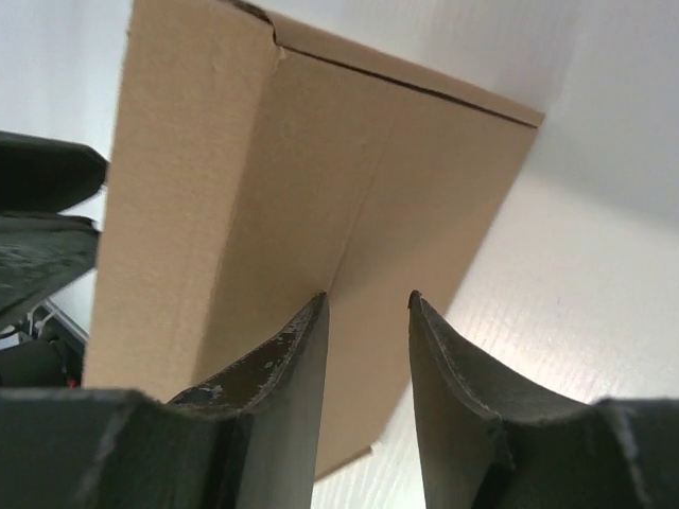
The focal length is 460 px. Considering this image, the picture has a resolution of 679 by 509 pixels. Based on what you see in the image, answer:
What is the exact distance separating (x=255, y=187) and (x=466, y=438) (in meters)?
0.071

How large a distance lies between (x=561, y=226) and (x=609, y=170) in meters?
0.029

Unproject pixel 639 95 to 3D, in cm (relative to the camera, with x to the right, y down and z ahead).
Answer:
(11.4, -6.0, 16.4)

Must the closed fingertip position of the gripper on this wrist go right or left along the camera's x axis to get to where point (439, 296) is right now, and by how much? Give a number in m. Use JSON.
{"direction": "right", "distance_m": 0.038}

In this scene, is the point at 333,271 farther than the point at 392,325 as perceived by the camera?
No

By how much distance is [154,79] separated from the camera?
0.109 metres

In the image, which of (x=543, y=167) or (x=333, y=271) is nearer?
(x=333, y=271)

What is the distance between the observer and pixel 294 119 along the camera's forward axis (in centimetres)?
10.3

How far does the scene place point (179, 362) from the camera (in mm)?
128

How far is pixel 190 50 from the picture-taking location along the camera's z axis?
0.101 metres

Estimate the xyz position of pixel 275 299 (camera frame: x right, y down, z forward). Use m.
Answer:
(-0.018, 0.013, 0.132)

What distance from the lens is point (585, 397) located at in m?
0.194

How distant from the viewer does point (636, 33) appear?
162 millimetres

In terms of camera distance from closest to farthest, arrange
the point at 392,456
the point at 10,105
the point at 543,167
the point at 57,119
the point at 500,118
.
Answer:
the point at 500,118, the point at 543,167, the point at 392,456, the point at 57,119, the point at 10,105

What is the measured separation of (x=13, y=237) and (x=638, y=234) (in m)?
0.202

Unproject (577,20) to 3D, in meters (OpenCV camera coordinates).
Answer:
(0.094, -0.092, 0.173)

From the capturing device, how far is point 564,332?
19.5 centimetres

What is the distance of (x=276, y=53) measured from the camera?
0.298 feet

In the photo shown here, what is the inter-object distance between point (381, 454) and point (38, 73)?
0.456 metres

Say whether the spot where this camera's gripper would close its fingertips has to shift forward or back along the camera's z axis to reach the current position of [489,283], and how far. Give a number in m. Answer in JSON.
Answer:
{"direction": "forward", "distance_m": 0.063}

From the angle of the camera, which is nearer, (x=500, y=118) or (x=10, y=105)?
(x=500, y=118)

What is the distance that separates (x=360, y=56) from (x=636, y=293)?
5.82 inches

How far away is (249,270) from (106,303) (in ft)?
0.177

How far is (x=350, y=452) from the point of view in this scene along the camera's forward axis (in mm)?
245

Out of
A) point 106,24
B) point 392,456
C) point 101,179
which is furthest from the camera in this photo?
point 106,24

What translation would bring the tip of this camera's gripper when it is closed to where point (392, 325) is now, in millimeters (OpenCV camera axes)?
(13, 13, 45)

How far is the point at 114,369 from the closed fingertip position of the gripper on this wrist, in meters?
0.083
